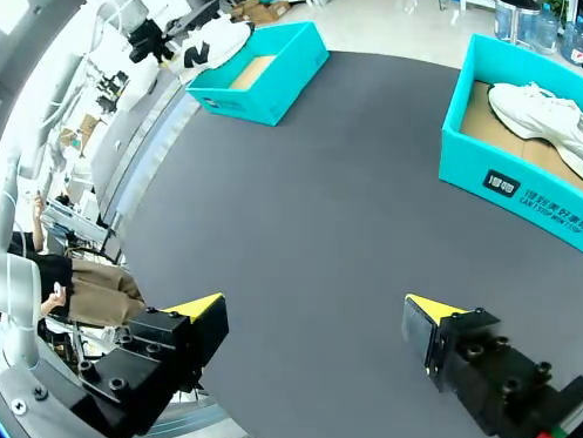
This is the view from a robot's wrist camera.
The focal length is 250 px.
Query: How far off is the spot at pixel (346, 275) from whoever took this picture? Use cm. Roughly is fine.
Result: 41
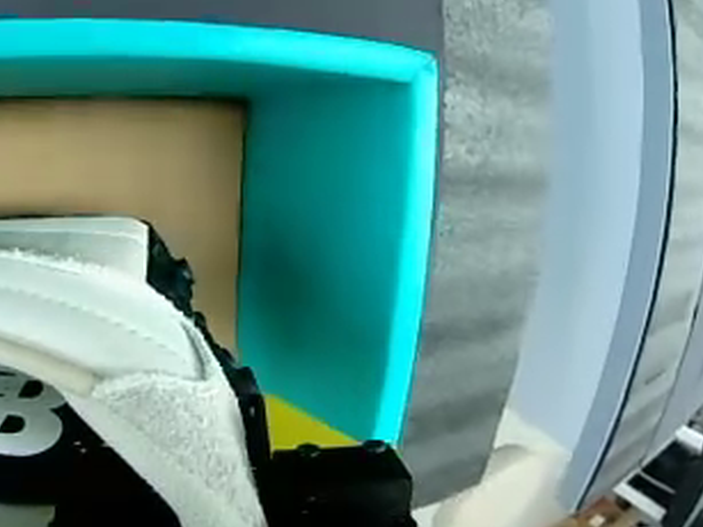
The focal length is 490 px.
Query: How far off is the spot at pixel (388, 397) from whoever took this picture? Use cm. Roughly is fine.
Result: 14
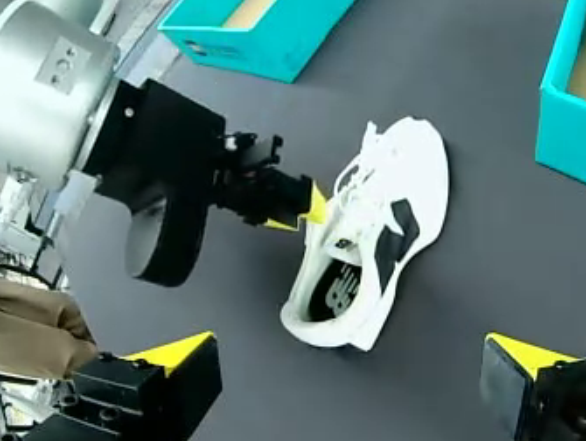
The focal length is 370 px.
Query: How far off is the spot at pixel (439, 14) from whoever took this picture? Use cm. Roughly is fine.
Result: 51
